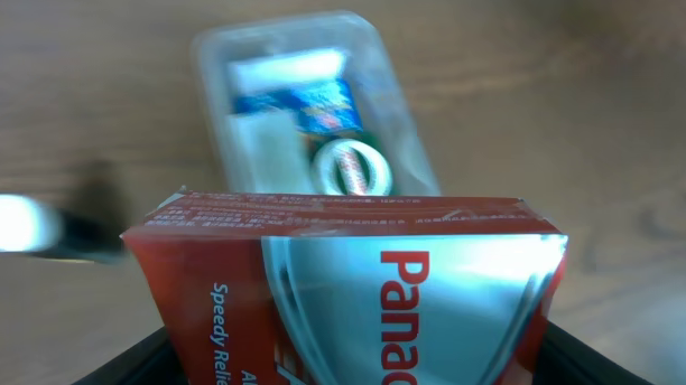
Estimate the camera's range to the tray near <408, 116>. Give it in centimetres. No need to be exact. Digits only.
38
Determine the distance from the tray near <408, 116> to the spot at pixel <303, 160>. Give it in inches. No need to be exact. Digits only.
6
